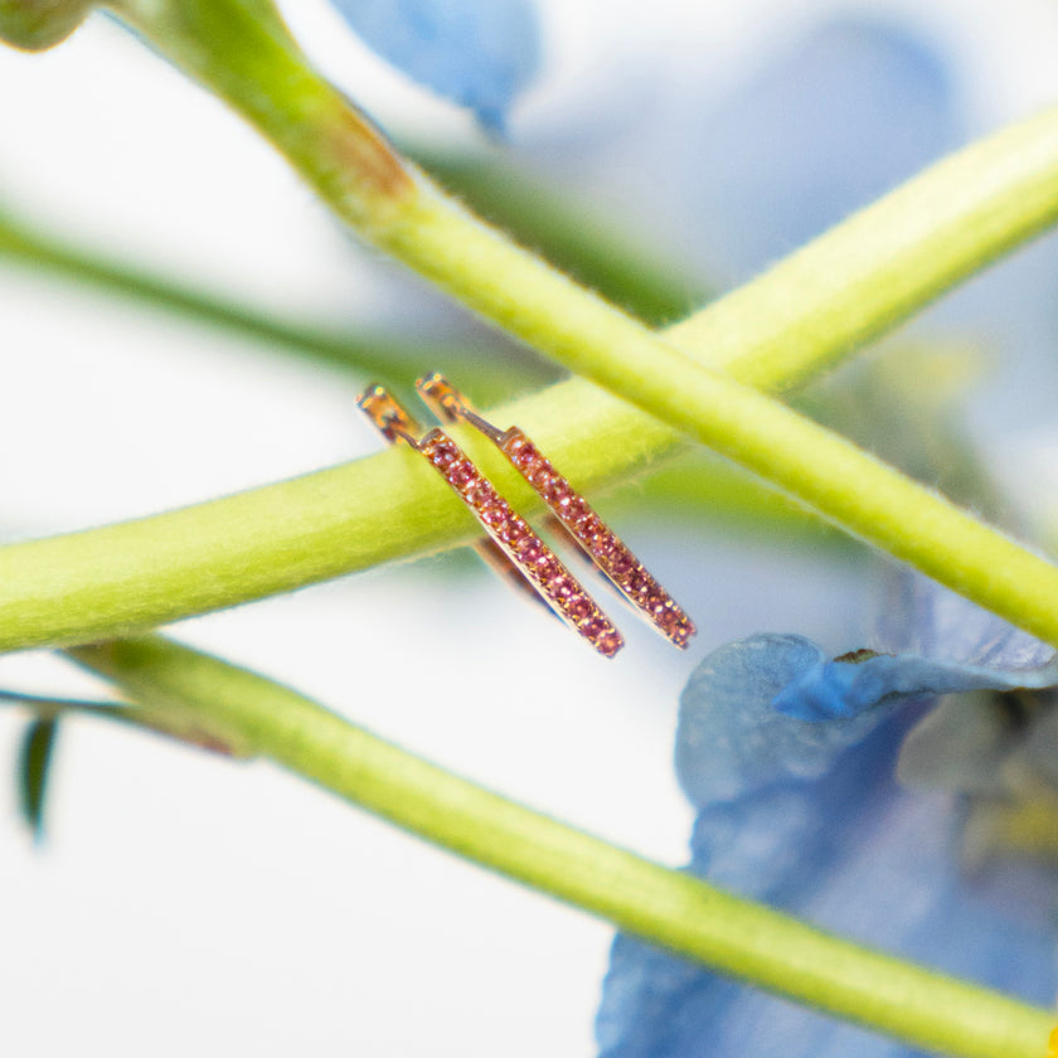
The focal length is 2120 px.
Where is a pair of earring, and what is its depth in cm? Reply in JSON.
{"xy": [513, 528], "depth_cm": 8.5}
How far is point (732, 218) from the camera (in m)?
0.124
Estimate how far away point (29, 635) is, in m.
0.076
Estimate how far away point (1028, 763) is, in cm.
9.7
